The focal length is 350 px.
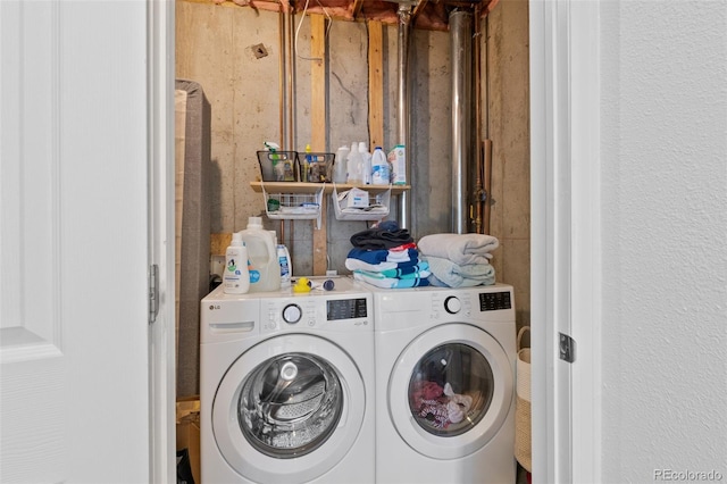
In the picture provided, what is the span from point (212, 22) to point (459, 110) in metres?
1.48

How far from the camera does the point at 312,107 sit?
2.05m

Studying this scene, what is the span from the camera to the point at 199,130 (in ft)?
5.23

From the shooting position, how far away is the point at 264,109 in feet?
6.60

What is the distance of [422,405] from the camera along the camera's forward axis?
1.49m

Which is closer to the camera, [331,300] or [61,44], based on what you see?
[61,44]

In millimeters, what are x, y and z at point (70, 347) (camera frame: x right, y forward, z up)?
(-405, 484, -145)

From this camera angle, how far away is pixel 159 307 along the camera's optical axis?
561 millimetres

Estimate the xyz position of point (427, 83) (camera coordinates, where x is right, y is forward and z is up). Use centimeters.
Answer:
(41, 221, 100)

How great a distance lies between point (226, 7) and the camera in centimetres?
196

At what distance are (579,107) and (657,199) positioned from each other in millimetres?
178

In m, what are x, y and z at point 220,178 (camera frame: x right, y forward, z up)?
(-0.80, 1.96, 0.35)

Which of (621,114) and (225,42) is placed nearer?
(621,114)

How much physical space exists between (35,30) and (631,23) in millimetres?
819

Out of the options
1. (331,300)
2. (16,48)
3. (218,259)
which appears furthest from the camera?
(218,259)

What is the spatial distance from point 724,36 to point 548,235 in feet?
1.02

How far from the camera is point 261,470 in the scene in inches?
49.3

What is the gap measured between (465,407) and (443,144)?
152cm

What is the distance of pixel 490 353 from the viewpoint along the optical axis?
4.84 ft

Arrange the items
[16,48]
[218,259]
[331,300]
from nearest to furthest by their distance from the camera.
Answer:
1. [16,48]
2. [331,300]
3. [218,259]

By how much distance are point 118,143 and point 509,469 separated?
180 centimetres

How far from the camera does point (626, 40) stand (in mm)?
500

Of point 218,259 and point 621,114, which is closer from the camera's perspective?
point 621,114
